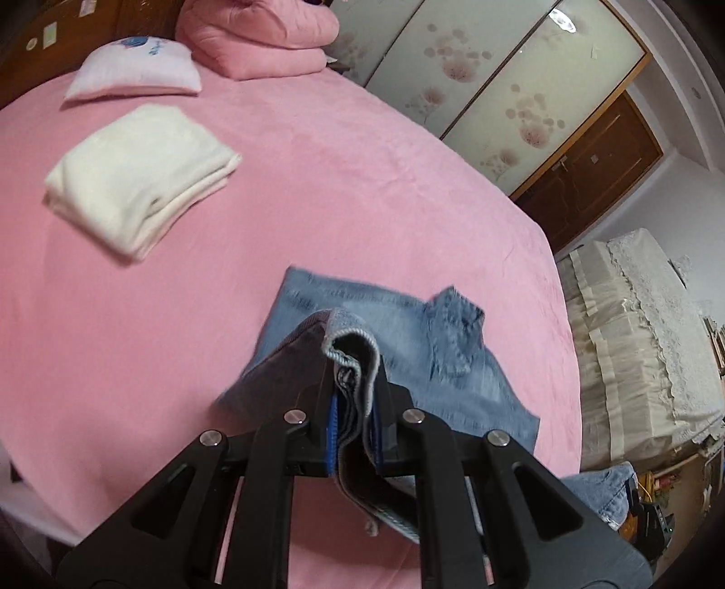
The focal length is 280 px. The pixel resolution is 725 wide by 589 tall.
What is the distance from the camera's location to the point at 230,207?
436 millimetres

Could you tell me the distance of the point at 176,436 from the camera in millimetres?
243

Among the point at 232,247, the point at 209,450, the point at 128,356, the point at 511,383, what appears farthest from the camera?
the point at 511,383

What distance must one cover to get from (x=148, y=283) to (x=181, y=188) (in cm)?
15.5

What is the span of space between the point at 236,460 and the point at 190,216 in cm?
44.3

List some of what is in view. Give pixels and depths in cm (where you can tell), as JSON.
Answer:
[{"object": "pink bed", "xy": [226, 272], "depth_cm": 37.9}, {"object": "folded pink quilt", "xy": [260, 36]}, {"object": "white pillow", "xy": [135, 68]}, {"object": "folded white garment", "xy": [135, 181]}]

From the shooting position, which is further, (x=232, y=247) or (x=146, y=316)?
(x=232, y=247)

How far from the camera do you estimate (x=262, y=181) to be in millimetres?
502

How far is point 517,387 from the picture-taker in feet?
1.904

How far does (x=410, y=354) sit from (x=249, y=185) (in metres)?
0.432

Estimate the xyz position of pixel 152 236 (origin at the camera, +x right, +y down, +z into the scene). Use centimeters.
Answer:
(-30.1, -8.9, 31.9)

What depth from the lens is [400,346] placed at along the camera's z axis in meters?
0.460

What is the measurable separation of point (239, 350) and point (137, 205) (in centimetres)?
26.0

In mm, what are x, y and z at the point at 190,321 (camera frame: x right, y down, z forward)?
(-220, 32, 318)

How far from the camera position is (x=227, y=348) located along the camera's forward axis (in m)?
0.330

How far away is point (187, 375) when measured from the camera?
0.285 metres

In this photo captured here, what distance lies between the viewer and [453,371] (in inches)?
19.50

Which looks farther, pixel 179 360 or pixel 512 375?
pixel 512 375
